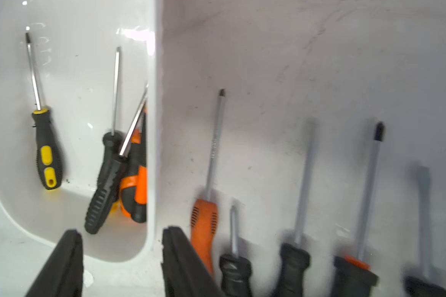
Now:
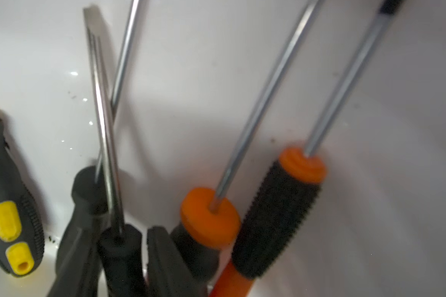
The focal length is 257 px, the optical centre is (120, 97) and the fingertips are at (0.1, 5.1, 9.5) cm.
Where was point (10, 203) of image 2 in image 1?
[48, 147]
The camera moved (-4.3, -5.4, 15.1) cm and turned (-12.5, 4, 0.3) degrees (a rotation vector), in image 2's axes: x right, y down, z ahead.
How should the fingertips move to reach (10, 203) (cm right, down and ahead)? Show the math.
Match in image 1: (48, 147)
Lens distortion: small
With the camera's turn undone = (48, 147) rotated by (12.5, -4, -0.3) degrees = (30, 91)
Shift in y = 91 - 203 = -112 px
Pixels from centre = 91 - 97 = -6 px
Depth = (focal length * move down - pixels from centre * move ahead) / shift = (257 * (-5.4) - (-6) * 15.1) / (-112) = (-1387.8 - (-90.6)) / (-112) = -1297.2 / (-112) = 11.6 cm
Right of the camera: about -5.0 cm
Down from the camera: about 4.5 cm
From the fingertips = (right, down, depth) - fingertips = (-5.0, 4.5, 11.6) - (0.1, 5.1, 9.5) = (-5.1, -0.6, 2.1) cm
Is that point where the fingertips would close? no
